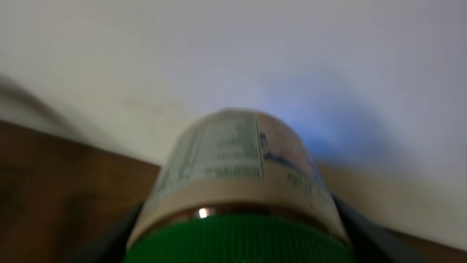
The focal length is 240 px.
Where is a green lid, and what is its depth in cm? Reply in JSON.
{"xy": [220, 238], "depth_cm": 5.6}
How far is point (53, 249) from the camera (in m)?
0.342
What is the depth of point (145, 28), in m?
0.226
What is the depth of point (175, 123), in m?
0.321
